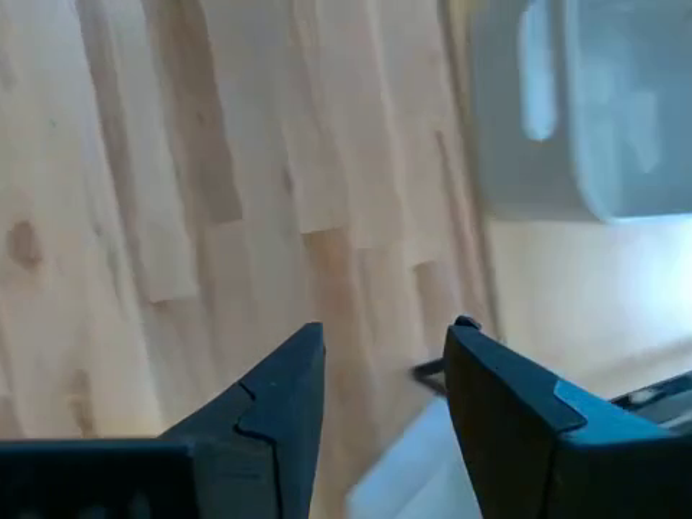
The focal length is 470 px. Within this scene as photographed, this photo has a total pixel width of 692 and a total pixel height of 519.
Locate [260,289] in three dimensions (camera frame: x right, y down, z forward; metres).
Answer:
(-0.069, 0.024, 0.374)

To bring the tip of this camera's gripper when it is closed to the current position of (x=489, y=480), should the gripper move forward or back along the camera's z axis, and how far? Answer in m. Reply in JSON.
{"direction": "back", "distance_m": 0.028}

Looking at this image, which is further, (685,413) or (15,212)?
(15,212)

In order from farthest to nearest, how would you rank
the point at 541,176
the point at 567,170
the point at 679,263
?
1. the point at 679,263
2. the point at 541,176
3. the point at 567,170

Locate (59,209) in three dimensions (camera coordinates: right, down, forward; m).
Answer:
(-0.205, -0.036, 0.330)

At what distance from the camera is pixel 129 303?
345 millimetres

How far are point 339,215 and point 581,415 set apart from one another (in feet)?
1.104

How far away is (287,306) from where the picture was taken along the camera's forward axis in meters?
0.381

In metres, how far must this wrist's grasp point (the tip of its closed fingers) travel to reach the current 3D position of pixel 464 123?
0.192

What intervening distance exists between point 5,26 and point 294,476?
1.279 ft

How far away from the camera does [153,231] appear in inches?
13.75

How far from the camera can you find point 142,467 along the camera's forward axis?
34 mm

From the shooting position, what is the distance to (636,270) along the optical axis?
29.7 cm

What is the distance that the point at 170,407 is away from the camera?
0.354m

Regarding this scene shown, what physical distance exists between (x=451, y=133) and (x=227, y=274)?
235mm

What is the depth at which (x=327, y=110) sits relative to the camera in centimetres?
38.9

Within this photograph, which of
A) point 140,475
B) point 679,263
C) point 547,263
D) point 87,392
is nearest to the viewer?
point 140,475

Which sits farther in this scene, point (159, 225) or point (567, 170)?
point (159, 225)

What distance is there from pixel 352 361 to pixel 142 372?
0.547 ft

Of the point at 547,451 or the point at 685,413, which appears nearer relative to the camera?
the point at 547,451

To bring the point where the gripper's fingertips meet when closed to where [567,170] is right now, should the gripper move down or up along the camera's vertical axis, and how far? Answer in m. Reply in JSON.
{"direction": "up", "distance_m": 0.059}

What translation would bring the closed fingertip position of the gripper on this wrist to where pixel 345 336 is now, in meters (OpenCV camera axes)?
(-0.010, 0.047, 0.287)

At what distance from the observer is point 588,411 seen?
0.215 ft

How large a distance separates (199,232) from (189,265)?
1.05 inches

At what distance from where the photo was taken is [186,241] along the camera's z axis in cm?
35.7

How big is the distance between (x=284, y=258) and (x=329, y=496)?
0.673ft

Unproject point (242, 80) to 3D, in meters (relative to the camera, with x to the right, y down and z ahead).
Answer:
(-0.082, -0.142, 0.368)
